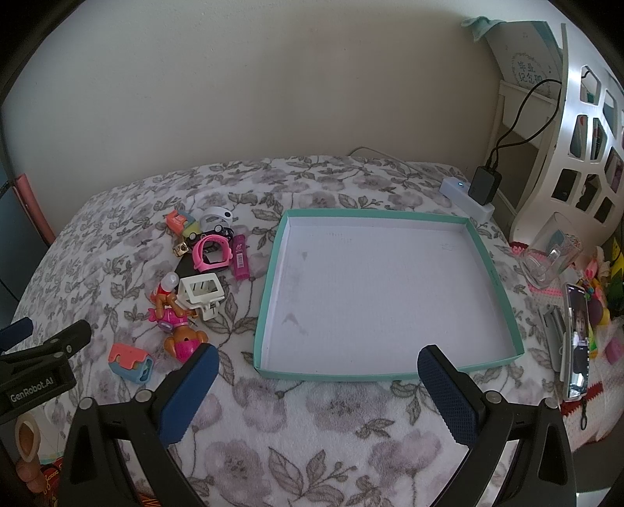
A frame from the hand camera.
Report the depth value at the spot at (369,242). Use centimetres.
roughly 32.9 cm

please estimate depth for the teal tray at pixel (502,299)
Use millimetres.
roughly 235 mm

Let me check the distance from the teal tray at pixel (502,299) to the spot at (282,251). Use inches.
roughly 11.8 in

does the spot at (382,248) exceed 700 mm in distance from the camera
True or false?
false

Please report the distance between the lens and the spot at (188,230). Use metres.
roughly 0.356 m

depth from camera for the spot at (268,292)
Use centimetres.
roughly 25.6 cm

